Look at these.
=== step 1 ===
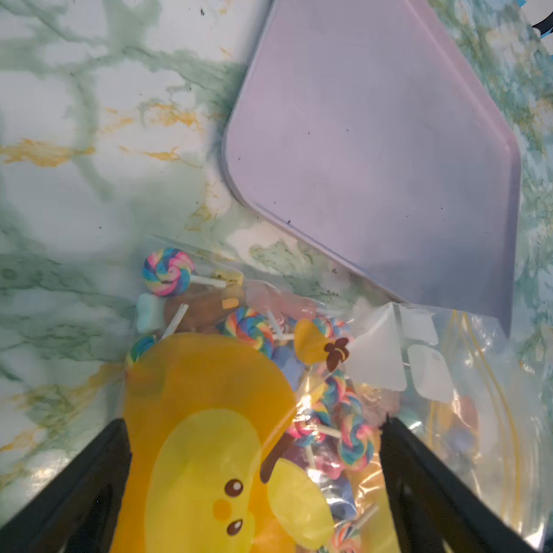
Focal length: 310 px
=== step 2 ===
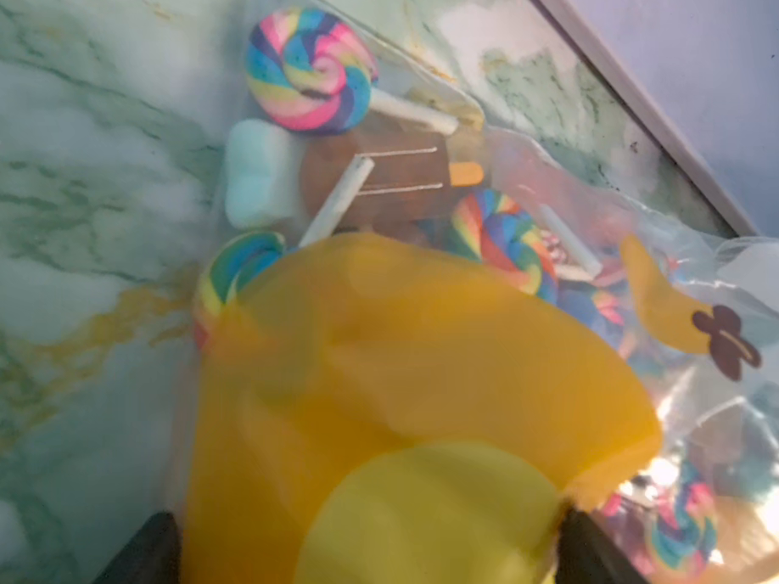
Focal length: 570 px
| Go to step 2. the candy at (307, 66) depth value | 108 millimeters |
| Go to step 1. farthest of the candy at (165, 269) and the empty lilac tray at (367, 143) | The empty lilac tray |
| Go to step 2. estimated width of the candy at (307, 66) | 27 millimeters |
